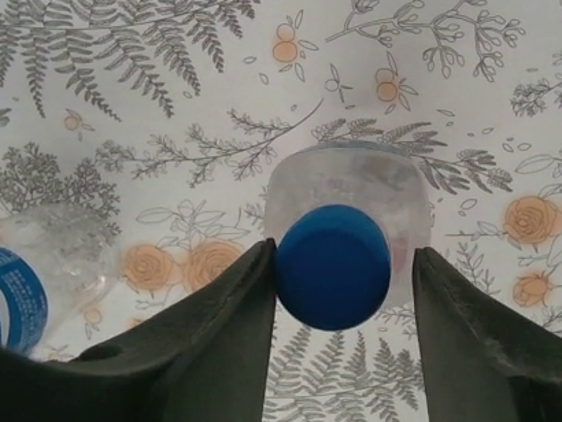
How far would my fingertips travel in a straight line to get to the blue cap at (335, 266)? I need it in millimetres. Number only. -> 15
